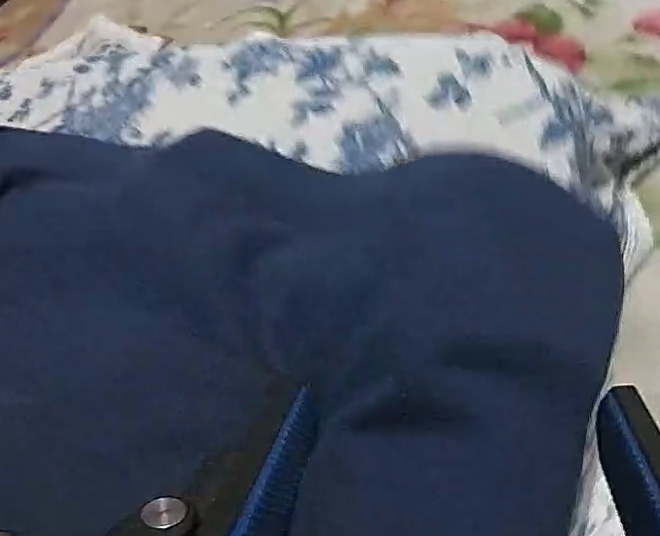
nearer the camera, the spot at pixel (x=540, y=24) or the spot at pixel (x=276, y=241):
spot at pixel (x=276, y=241)
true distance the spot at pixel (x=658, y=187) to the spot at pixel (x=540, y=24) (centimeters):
28.6
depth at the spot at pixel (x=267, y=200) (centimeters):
16.9
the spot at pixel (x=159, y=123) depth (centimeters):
25.7
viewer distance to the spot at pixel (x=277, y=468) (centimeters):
9.4
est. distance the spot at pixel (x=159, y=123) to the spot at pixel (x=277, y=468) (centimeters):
19.9
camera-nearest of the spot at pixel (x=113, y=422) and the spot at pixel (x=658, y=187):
spot at pixel (x=113, y=422)
